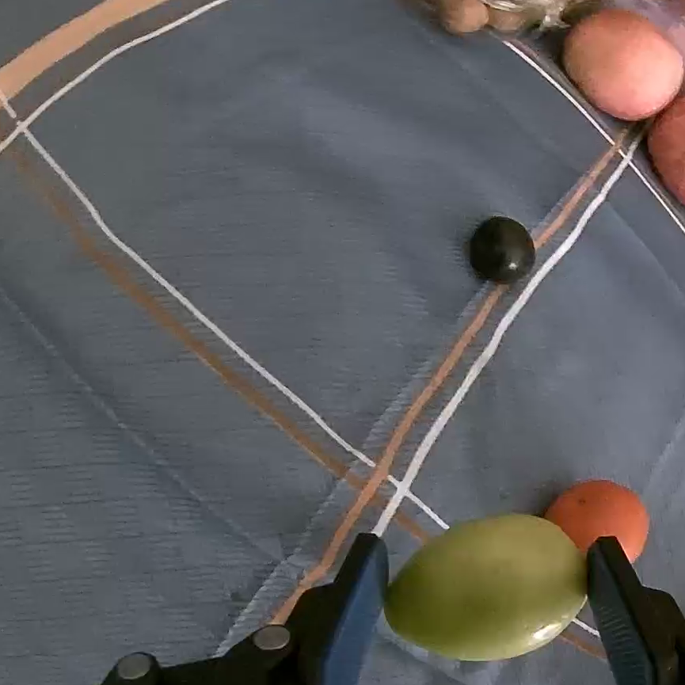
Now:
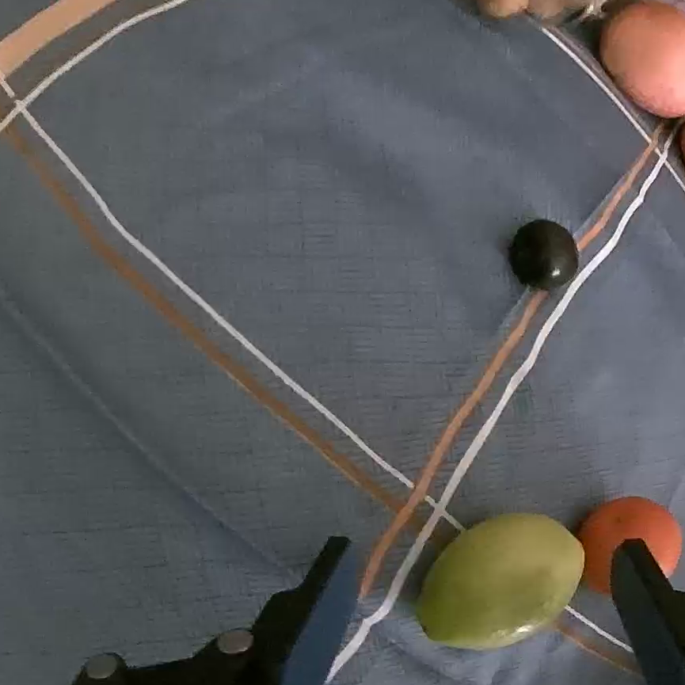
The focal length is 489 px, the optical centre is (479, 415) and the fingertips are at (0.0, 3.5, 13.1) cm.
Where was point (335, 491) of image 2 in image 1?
[299, 468]
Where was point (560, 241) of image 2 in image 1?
[516, 235]
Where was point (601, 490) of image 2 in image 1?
[569, 473]
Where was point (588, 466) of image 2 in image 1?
[555, 450]
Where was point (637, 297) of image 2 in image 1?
[600, 289]
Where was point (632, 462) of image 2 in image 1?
[601, 447]
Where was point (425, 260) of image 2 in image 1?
[387, 256]
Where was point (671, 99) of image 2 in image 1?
[635, 102]
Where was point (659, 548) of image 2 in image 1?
[625, 535]
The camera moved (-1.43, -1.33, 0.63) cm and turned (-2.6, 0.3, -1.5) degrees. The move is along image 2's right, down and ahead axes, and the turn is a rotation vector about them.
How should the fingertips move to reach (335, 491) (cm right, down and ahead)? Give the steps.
Same point in image 1: (299, 468)
Lens distortion: small
Without the rotation = (299, 468) rotated by (2.6, -0.3, 1.5) degrees = (296, 441)
Disparity in y = 441 - 491 = -50 px
Pixels from centre = 441 - 415 = 26 px
Depth = (focal length * move down - pixels from centre * move ahead) / disparity = (489 * (-1.33) - 26 * 0.63) / (-50) = (-650.37 - 16.38) / (-50) = -666.75 / (-50) = 13.3 cm
Right of the camera: about -4.1 cm
Down from the camera: about 2.2 cm
Offset = (right, down, depth) - fingertips = (-4.1, 2.2, 13.3) - (0.0, 3.5, 13.1) = (-4.1, -1.3, 0.2) cm
Between the fingers? maybe
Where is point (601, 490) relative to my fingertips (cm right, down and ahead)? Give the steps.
Same point in image 1: (569, 473)
Lens distortion: too large to triangulate
Estimated depth: about 18.7 cm
Right of the camera: about 4.8 cm
Down from the camera: about 3.0 cm
Offset = (right, down, depth) - fingertips = (4.8, 3.0, 18.7) - (0.0, 3.5, 13.1) = (4.8, -0.5, 5.6) cm
Between the fingers? no
